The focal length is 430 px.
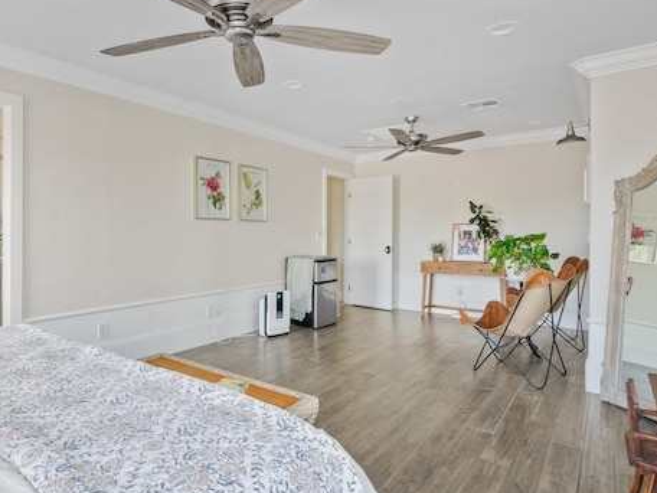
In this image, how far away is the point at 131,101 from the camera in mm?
3697

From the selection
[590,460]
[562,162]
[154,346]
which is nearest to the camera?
[590,460]

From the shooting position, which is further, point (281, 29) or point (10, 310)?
point (10, 310)

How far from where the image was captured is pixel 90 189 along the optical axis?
3363 millimetres

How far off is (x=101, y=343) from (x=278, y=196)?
2.86 m

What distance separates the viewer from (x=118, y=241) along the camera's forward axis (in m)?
3.61

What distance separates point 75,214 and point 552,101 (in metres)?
4.57

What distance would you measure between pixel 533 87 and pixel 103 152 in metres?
3.83

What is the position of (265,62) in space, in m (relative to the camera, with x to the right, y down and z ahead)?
(-0.49, -1.41, 3.25)

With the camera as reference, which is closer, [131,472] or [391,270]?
[131,472]

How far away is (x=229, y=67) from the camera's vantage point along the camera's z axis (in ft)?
10.8

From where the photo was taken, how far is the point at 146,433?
1.08m

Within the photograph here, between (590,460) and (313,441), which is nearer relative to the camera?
(313,441)

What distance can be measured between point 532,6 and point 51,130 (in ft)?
11.1

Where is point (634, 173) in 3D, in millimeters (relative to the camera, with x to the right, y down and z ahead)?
(2210, -536, 3458)

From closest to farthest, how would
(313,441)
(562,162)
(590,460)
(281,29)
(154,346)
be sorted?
1. (313,441)
2. (281,29)
3. (590,460)
4. (154,346)
5. (562,162)

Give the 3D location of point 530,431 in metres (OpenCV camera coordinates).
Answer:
(1.23, 1.14, 2.86)

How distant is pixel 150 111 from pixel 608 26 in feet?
11.7

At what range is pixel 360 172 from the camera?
7339mm

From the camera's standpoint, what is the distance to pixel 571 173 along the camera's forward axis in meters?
5.85

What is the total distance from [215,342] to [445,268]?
3.40 metres

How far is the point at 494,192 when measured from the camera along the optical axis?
6276 millimetres

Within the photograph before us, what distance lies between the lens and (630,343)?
338 centimetres
